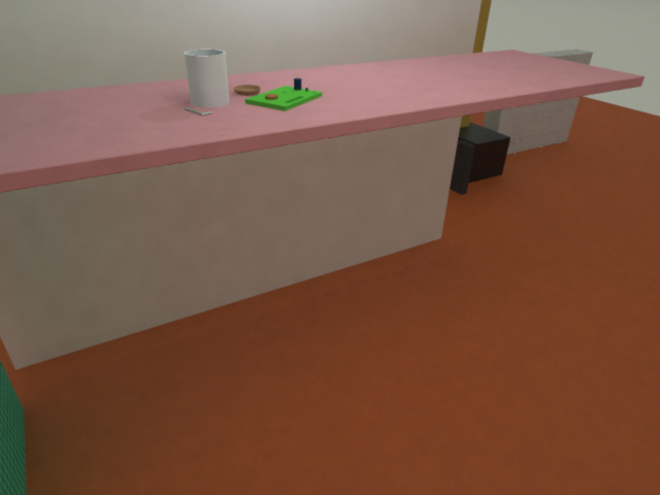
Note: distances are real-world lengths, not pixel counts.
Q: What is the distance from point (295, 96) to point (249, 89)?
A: 0.15 meters
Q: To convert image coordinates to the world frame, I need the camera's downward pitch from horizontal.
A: 32°
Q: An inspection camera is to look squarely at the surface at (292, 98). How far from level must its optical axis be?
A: 87°
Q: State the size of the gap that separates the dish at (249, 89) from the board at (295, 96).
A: 0.02 meters
